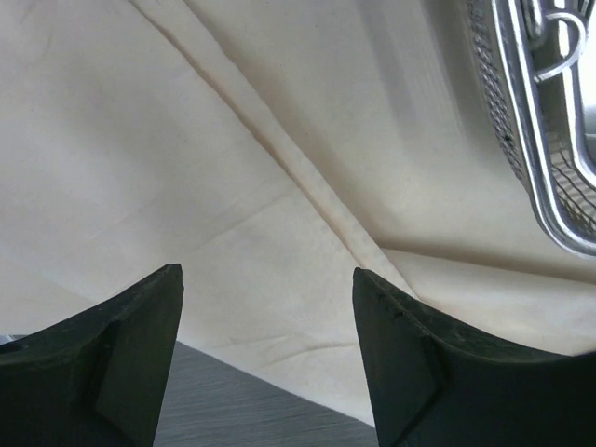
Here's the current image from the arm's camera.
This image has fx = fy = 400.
The estimated depth of the spot at pixel 39,354 from the camera is 6.4 centimeters.
The estimated depth of the spot at pixel 383,192 from the camera is 20.8 centimeters.
The estimated depth of the spot at pixel 358,37 from the camera is 17.4 centimeters.
The estimated depth of the spot at pixel 69,180 from the camera is 22.9 centimeters.
The estimated depth of the spot at pixel 432,181 from the camera is 20.2 centimeters.
The estimated depth of the spot at pixel 330,93 from the camera is 18.7 centimeters.
